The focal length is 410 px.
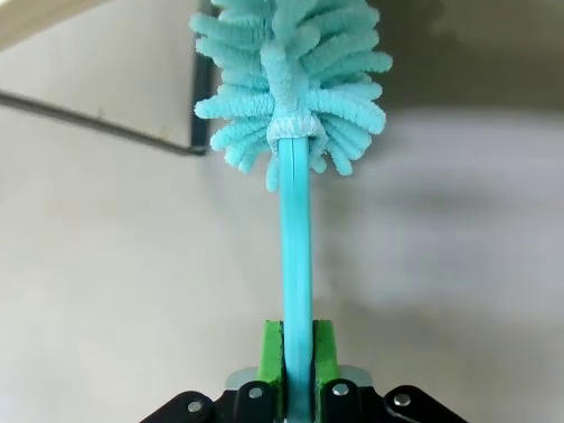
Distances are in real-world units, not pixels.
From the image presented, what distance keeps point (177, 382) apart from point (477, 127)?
229 mm

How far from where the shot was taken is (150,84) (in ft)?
0.843

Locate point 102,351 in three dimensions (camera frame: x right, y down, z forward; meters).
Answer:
(-0.134, 0.104, 0.273)

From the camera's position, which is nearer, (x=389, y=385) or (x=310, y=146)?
(x=310, y=146)

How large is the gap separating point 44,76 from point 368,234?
0.312 m

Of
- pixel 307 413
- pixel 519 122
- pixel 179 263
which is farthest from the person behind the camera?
pixel 179 263

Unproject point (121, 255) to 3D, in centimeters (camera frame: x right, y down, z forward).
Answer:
(-11.0, 3.0, 26.3)

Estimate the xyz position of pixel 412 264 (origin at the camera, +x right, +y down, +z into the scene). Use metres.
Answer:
(0.062, 0.025, 0.186)

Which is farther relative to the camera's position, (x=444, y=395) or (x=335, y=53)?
(x=444, y=395)

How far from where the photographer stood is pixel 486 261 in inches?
6.74

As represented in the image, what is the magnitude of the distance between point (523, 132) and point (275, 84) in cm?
12.1

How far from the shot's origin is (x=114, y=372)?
0.267 metres

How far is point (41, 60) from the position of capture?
0.317 meters

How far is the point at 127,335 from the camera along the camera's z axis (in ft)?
0.856

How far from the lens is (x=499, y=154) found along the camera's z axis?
170mm

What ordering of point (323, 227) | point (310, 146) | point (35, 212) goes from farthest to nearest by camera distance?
1. point (35, 212)
2. point (323, 227)
3. point (310, 146)

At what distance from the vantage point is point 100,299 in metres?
0.273

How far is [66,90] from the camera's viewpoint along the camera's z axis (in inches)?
11.68

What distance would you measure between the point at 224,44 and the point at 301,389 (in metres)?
0.116

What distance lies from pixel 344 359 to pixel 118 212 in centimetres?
17.7

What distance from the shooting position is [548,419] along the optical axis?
5.96 inches

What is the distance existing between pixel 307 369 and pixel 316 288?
0.087 meters

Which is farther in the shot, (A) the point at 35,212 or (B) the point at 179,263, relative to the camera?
(A) the point at 35,212
